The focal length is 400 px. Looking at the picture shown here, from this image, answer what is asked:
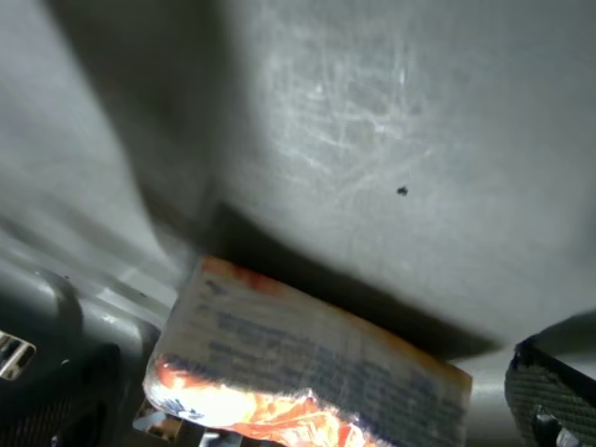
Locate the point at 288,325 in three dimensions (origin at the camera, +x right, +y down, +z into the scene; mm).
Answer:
(-2, 24, 93)

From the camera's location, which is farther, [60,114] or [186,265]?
[186,265]

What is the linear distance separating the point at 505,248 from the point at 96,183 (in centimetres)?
8.2

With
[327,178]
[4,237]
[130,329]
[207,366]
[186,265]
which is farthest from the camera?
[130,329]

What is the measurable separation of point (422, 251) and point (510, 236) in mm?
15

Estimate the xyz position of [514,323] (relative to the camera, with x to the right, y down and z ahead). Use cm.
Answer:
(4.6, 2.1, 8.3)

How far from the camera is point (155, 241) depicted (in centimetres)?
10.0

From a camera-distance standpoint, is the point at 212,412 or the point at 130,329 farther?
the point at 130,329

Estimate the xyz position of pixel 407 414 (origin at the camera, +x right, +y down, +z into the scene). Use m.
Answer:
(0.026, 0.045, 0.094)

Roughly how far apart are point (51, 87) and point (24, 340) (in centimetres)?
12.4

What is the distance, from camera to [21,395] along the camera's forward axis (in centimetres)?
7.0

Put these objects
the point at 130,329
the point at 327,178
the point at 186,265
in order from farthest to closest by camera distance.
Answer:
1. the point at 130,329
2. the point at 186,265
3. the point at 327,178

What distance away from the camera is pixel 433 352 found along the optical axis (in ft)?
0.343

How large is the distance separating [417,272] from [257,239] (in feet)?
0.110

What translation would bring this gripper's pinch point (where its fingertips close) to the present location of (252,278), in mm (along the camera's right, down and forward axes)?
(-13, -21, 1)

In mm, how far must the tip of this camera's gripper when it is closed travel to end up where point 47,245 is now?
86

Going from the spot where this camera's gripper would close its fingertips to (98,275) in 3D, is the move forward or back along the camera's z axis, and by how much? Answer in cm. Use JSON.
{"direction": "forward", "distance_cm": 3.5}

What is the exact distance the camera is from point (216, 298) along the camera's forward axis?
0.091 meters

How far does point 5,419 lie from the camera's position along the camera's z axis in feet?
0.210

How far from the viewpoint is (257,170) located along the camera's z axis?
2.71 inches

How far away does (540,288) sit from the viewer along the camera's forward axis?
0.233 feet

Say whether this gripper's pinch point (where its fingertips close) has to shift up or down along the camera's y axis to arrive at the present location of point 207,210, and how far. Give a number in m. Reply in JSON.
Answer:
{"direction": "up", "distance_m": 0.037}

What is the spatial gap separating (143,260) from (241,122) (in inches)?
2.51

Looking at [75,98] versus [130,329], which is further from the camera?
[130,329]

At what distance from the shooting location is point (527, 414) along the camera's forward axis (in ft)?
0.278

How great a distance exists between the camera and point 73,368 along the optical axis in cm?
8.1

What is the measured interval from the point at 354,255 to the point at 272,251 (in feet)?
0.061
